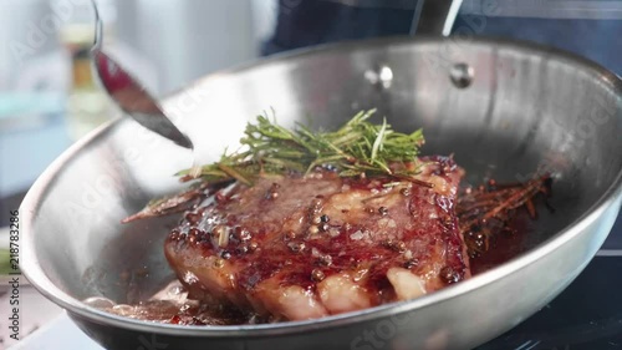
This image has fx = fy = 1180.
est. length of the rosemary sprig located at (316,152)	12.8 centimetres
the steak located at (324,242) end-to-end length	13.1 centimetres
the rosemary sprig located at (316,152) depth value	60.0 centimetres
